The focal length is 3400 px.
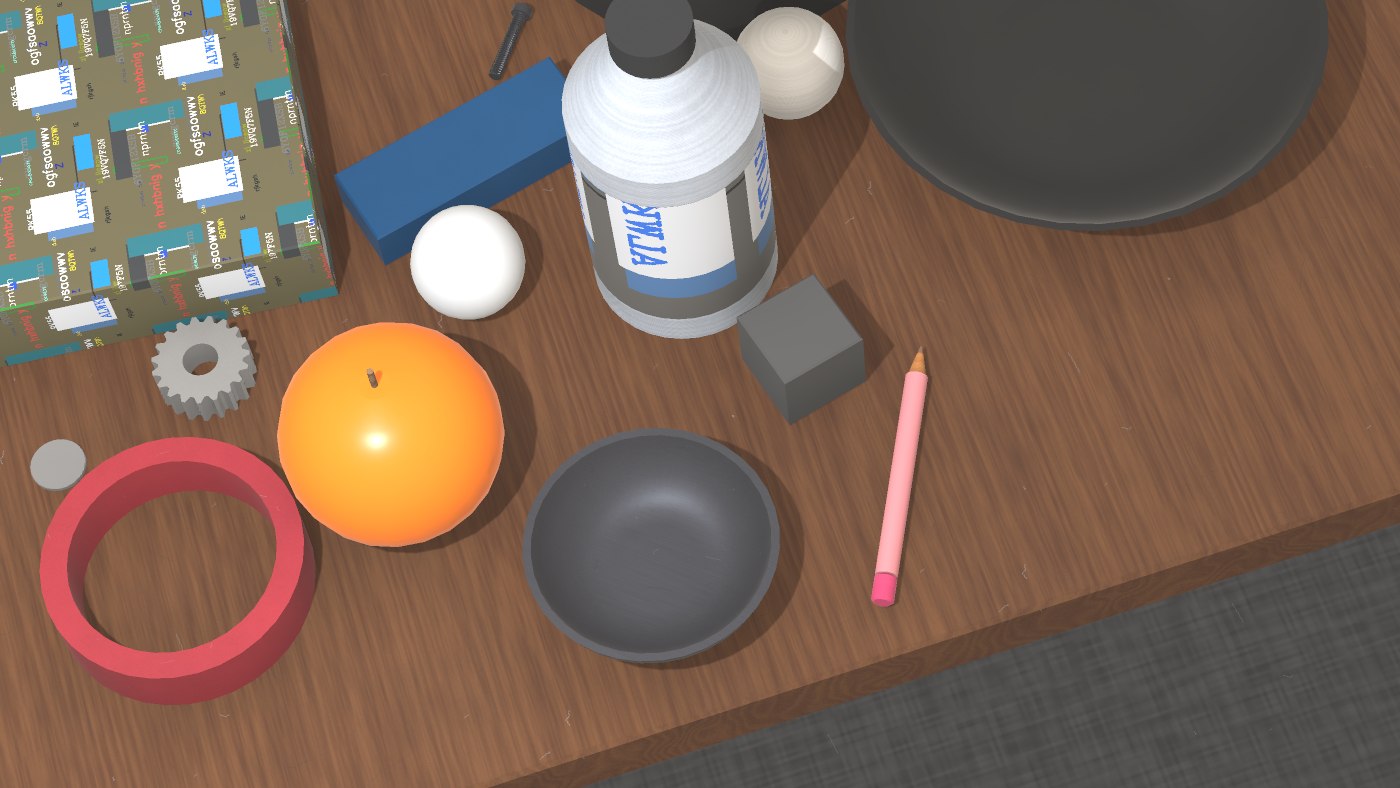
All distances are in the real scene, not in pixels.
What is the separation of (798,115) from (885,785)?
961 millimetres

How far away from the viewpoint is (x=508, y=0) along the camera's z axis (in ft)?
4.430

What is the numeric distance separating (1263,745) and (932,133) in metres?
0.983

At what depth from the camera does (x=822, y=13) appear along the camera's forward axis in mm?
1335

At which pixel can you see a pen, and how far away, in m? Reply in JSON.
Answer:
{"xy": [900, 483], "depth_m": 1.227}

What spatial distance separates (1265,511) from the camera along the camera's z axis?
1220 mm

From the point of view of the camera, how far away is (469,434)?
1193 millimetres

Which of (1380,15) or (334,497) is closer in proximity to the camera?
(334,497)

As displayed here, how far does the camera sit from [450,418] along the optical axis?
1.188 m

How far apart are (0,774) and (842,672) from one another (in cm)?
30.1

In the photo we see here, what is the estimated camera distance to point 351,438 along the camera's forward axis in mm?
1182

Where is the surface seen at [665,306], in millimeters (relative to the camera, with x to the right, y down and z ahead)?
(-13, -32, 1251)

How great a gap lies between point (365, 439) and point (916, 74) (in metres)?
0.272

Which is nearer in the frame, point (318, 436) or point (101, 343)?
point (318, 436)

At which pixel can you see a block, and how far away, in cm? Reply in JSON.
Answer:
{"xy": [460, 160], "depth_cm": 129.2}

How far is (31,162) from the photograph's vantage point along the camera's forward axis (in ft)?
4.209

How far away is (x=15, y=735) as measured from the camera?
1216 mm

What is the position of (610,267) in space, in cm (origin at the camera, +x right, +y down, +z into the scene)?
(-3.3, -4.6, 124.5)
